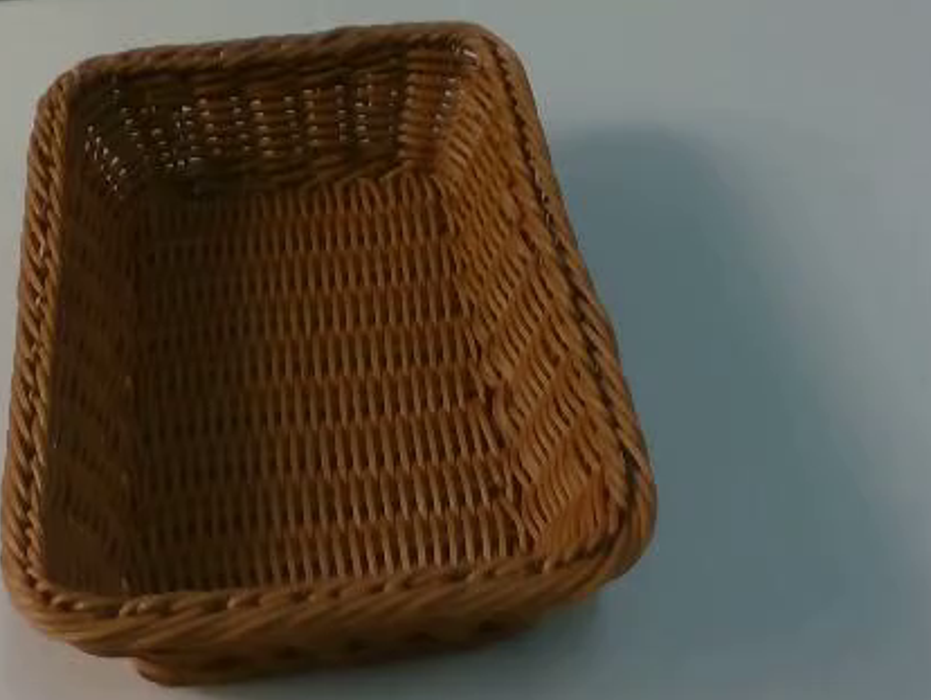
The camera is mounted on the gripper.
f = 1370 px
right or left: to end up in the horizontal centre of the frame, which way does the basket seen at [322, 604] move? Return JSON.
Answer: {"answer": "right"}
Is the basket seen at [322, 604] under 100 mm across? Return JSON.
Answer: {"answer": false}
